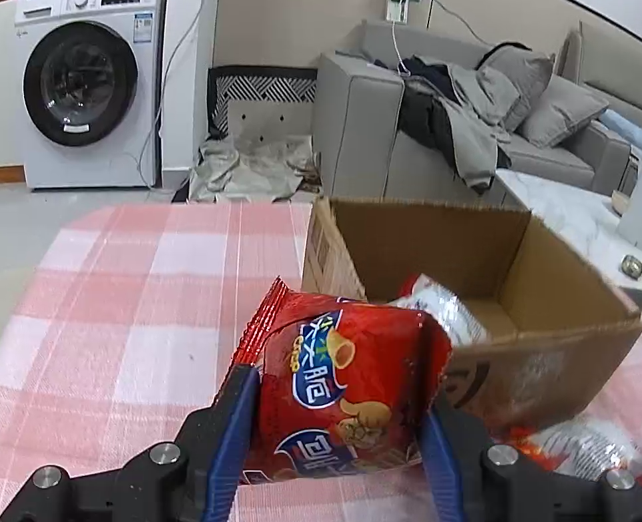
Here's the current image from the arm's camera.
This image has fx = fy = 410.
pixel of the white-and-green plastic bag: No white-and-green plastic bag in this image
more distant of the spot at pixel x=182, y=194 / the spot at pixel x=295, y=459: The spot at pixel x=182, y=194
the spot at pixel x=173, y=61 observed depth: 129.5 centimeters
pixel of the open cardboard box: x=479, y=265
